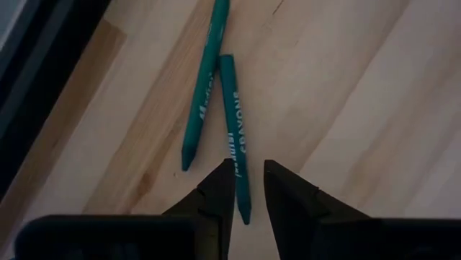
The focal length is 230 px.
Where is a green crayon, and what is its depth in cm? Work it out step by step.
Location: (235, 134)
Edges: (225, 55), (247, 224)
Span in pixels = sqrt((247 - 225)^2 + (224 - 55)^2) = 170 px
Physical span: about 8.8 cm
Distance from the camera = focal length * physical span / span in pixels = 230 * 8.8 / 170 = 11.9 cm
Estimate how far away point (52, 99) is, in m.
0.123
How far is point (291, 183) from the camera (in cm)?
7.9
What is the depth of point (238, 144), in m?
0.119
